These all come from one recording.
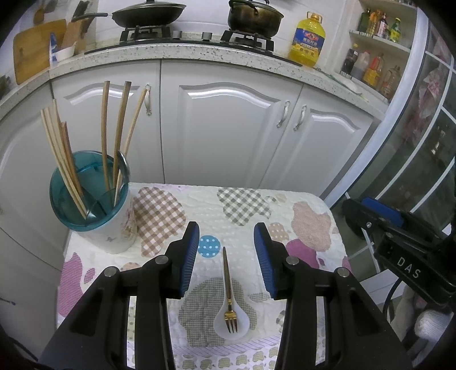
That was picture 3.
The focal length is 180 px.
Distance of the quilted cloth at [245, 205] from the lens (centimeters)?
The range from the camera to the quilted cloth at [245, 205] is 36.0 cm.
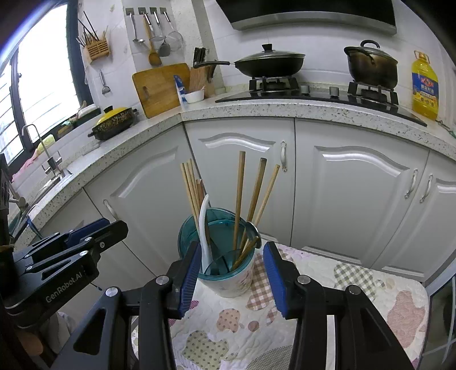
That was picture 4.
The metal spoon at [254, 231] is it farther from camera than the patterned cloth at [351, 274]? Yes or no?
no
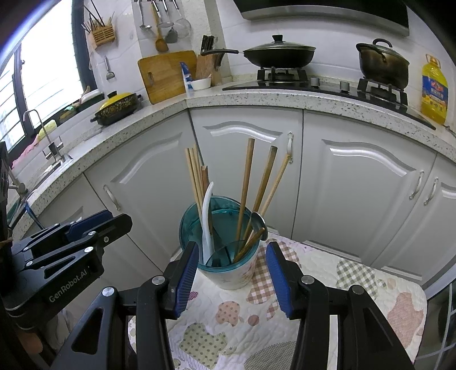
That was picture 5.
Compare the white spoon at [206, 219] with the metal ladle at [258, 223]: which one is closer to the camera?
The nearer to the camera, of the white spoon at [206, 219] and the metal ladle at [258, 223], is the metal ladle.
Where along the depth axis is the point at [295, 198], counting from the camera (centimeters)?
The point at [295, 198] appears at a camera distance of 64.1 cm.
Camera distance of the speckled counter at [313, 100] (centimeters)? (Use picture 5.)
The estimated depth of the speckled counter at [313, 100] from the camera is 35.3 cm.
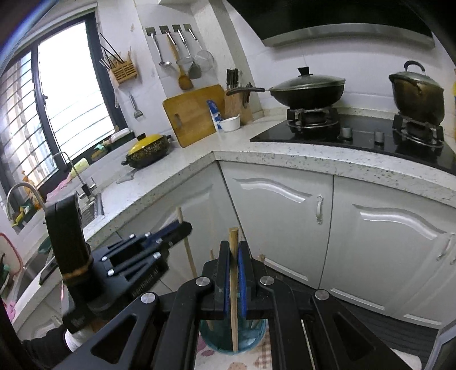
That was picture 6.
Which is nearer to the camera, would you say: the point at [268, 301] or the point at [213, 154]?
Out of the point at [268, 301] and the point at [213, 154], closest to the camera is the point at [268, 301].
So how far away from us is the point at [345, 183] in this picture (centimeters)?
The camera is separated from the point at [345, 183] by 37.0 cm.
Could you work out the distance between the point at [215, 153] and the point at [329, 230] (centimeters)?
Taking depth into account, the point at [215, 153] and the point at [329, 230] are 48.8 cm apart.
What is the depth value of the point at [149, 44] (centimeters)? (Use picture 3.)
The point at [149, 44] has a depth from the camera of 33.9 cm.
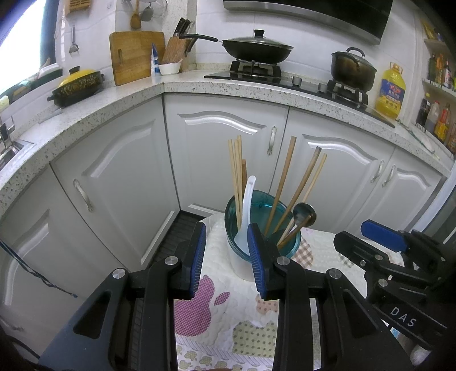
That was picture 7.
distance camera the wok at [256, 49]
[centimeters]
The depth of the wok at [256, 49] is 53.3 cm.
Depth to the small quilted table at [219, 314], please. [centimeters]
Relative to the camera, the small quilted table at [219, 314] sits at a depth of 25.0 cm.
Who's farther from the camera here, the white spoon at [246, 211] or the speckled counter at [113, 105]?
Comparing the white spoon at [246, 211] with the speckled counter at [113, 105], the object at greater depth is the speckled counter.
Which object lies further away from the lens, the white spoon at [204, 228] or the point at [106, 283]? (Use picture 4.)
In terms of distance to the camera, between the white spoon at [204, 228] and the point at [106, 283] the larger belongs to the point at [106, 283].
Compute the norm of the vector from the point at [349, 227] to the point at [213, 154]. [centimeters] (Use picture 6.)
The real-world distance between the point at [349, 227] and the point at [213, 154] is approximately 53.4 cm.
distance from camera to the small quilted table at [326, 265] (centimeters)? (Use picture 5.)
Relative to the camera, the small quilted table at [326, 265] sits at a depth of 29.9 cm.
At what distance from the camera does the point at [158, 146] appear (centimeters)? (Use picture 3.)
The scene depth at the point at [158, 146] is 60.8 cm.
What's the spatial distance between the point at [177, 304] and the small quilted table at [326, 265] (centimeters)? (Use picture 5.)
Measured point to point, the point at [177, 304] and the small quilted table at [326, 265] are 32.9 cm apart.
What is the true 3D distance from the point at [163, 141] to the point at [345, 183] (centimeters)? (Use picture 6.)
The point at [345, 183] lies at a distance from the point at [163, 141] of about 82.0 cm.
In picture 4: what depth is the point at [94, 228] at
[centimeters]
Measured from the camera, the point at [94, 228] is 14.0 cm away.
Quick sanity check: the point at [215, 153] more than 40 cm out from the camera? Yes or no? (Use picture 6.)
yes
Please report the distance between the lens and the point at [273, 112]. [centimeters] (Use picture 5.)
The distance from the camera to the point at [273, 112] is 46.2 cm.
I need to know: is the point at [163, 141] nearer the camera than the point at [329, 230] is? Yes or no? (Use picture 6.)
no
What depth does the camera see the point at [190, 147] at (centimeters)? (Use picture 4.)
The point at [190, 147] is at a depth of 73.9 cm.
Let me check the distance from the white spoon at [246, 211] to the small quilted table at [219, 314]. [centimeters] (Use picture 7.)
The straight-line distance between the white spoon at [246, 211] and the small quilted table at [219, 314] is 19.2 cm.
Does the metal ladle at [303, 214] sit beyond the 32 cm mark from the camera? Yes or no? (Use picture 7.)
no
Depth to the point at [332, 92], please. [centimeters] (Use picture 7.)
The point at [332, 92] sits 61.3 cm from the camera.
